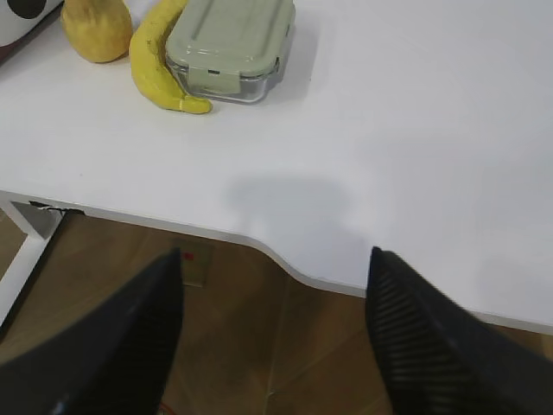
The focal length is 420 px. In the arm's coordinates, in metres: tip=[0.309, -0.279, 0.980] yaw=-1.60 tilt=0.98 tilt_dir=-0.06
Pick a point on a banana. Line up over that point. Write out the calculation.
Banana: at (160, 65)
Where the gripper would land: (258, 379)
Gap right in the image ≈ -0.092 m
Gap up in the image ≈ 0.266 m
Image right, in the arm's axes = (cos(yaw), sin(yaw)) = (cos(-1.60), sin(-1.60)) = (-0.029, -1.000)
Image up, in the arm's axes = (-sin(yaw), cos(yaw)) = (1.000, -0.029)
Move = gap right * image right + gap up * image up = -0.092 * (-0.029, -1.000) + 0.266 * (1.000, -0.029) = (0.269, 0.084) m
New position = tip + move = (0.309, -0.279) + (0.269, 0.084) = (0.578, -0.195) m
Length of the move = sqrt(0.269^2 + 0.084^2) = 0.282 m
Already lined up (within 0.02 m)? 0.282 >= 0.02, so no
